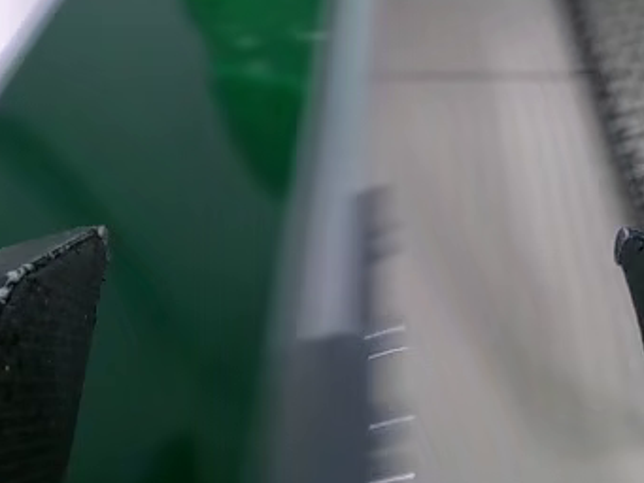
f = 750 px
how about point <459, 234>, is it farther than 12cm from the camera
yes
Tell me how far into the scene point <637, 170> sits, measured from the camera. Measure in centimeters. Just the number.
25.5
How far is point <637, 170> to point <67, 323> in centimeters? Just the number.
22.1
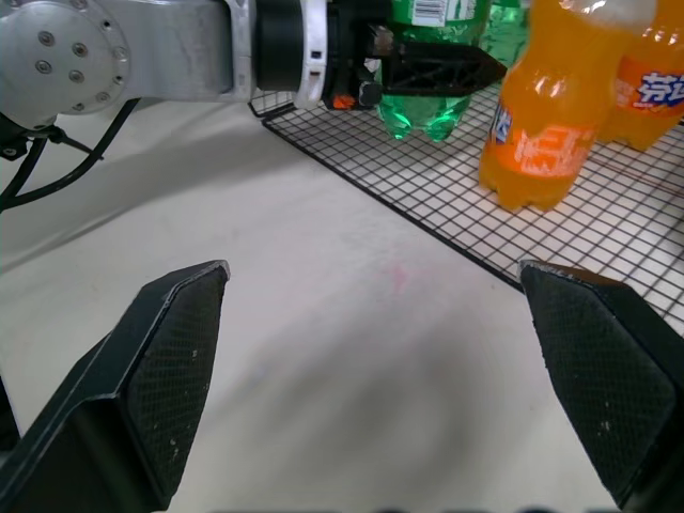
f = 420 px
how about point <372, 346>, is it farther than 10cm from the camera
yes
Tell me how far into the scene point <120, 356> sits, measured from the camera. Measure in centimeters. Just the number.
6.2
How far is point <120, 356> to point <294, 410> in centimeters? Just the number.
13.7
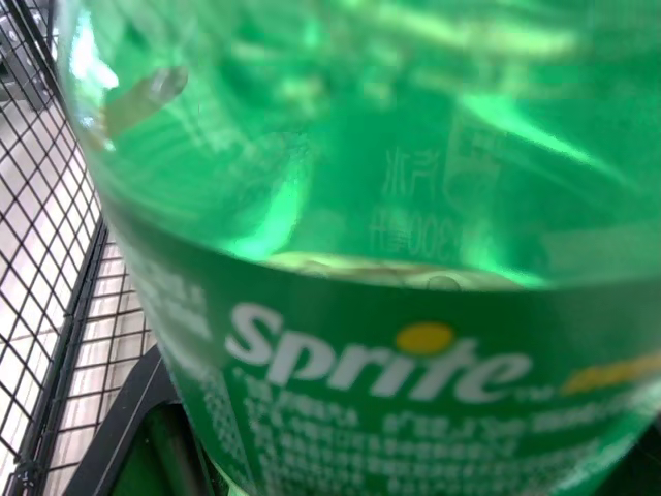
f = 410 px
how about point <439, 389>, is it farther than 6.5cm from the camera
no
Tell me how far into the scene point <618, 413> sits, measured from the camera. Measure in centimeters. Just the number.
5.2
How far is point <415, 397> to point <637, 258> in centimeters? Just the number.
5.4
